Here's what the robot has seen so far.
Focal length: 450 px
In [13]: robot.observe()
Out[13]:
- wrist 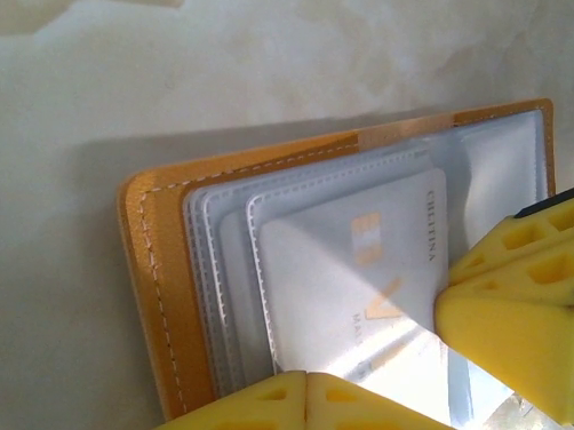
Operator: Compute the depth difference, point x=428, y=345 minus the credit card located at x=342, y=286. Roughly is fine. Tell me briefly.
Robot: About 23 mm further away.
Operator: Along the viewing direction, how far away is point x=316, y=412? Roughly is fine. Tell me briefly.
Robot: Looks like 72 mm.
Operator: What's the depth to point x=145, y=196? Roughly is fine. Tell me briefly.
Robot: Maybe 77 mm.
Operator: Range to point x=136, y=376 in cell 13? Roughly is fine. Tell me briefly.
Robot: About 84 mm.
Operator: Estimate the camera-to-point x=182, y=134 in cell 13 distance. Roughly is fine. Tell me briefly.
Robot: 88 mm, roughly.
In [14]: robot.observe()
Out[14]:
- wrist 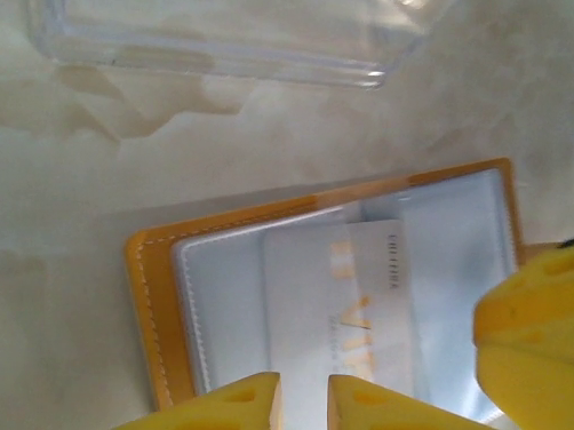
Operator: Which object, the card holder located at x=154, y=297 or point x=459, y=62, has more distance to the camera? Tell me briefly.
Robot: Point x=459, y=62 sits farther back.
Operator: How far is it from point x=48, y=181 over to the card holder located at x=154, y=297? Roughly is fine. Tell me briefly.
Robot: Around 37 mm, point to point.
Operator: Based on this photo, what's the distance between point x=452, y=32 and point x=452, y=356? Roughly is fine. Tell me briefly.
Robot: My estimate is 127 mm.
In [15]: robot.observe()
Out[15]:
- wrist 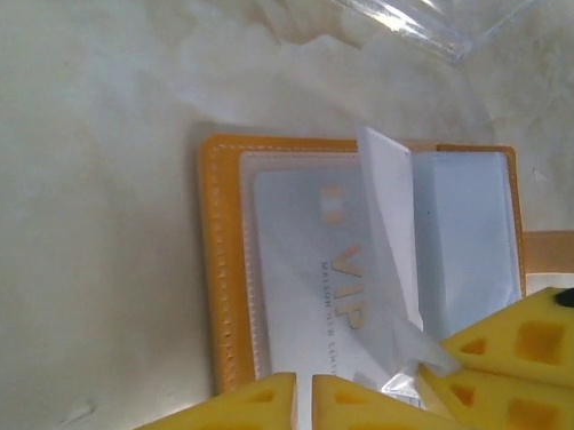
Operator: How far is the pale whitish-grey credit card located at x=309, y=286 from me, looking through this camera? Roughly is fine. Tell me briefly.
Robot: 131 mm, roughly.
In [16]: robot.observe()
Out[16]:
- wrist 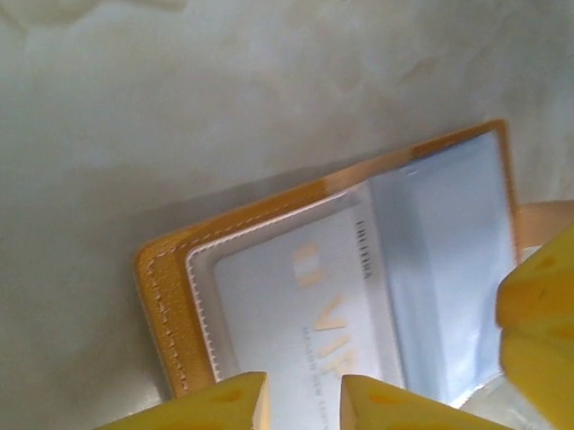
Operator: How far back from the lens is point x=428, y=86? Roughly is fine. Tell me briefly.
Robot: It's 163 mm away.
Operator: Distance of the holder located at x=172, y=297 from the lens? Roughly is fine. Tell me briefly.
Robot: 104 mm from the camera.
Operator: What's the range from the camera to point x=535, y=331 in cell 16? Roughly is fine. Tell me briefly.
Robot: I'd estimate 96 mm.
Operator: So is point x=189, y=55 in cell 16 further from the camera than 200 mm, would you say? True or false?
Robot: False.
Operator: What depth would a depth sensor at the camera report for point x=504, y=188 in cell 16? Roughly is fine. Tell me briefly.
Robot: Looks like 182 mm.
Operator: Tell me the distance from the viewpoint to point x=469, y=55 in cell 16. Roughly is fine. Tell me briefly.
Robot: Roughly 177 mm from the viewpoint.
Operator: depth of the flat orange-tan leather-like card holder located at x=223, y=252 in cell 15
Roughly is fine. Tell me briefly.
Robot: The depth is 116 mm.
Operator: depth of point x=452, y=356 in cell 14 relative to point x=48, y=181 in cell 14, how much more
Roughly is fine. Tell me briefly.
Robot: Around 54 mm deeper.
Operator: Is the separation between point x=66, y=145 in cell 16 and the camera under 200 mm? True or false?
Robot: True.
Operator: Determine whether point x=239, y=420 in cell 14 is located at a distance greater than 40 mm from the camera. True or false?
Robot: True.
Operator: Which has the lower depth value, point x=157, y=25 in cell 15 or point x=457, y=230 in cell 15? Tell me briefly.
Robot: Point x=157, y=25 in cell 15 is closer.
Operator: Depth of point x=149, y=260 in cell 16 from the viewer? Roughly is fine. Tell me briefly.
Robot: Roughly 101 mm from the viewpoint.
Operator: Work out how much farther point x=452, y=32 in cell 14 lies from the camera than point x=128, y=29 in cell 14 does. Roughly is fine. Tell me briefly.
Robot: 64 mm more distance.
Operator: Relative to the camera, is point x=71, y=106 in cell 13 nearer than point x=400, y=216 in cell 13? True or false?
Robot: True.
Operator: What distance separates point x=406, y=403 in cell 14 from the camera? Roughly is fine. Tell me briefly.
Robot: The camera is 75 mm from point x=406, y=403 in cell 14.
